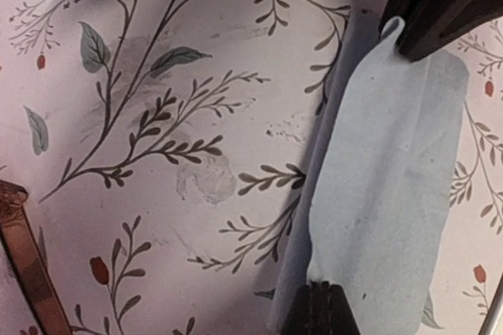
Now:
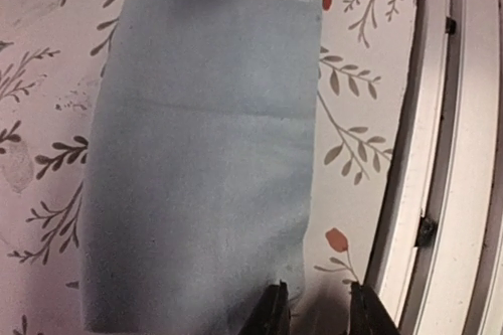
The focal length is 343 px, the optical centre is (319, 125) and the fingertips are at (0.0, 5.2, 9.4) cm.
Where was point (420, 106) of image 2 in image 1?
out of view
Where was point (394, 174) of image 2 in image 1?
out of view
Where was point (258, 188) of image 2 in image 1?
[424, 231]
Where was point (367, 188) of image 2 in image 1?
out of view
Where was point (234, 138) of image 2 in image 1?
[414, 190]
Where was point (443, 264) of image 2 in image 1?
out of view
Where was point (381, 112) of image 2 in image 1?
out of view
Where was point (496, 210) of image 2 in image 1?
out of view
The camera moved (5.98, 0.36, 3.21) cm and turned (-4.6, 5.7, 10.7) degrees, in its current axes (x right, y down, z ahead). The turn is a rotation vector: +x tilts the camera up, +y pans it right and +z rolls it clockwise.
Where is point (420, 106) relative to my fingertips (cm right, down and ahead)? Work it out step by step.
Match in image 1: out of view, so can't triangulate
Depth by eye ~ 12.3 cm
Right of the camera = (x - centre x) * depth / focal length = (420 - 319) * 12.3 / 343 = 3.6 cm
Down from the camera = (y - centre y) * depth / focal length = (106 - 125) * 12.3 / 343 = -0.7 cm
Offset = (right, down, depth) - fingertips = (3.6, -0.7, 12.3) - (0.0, 5.2, 9.4) = (3.6, -5.9, 2.9) cm
Between the fingers? no
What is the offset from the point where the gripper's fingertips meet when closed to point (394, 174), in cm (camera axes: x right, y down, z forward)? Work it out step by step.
Match in image 1: out of view, so can't triangulate
Depth by eye ~ 11.5 cm
Right of the camera = (x - centre x) * depth / focal length = (394 - 319) * 11.5 / 343 = 2.5 cm
Down from the camera = (y - centre y) * depth / focal length = (174 - 125) * 11.5 / 343 = 1.6 cm
Offset = (right, down, depth) - fingertips = (2.5, 1.6, 11.5) - (0.0, 5.2, 9.4) = (2.5, -3.6, 2.1) cm
Between the fingers? no
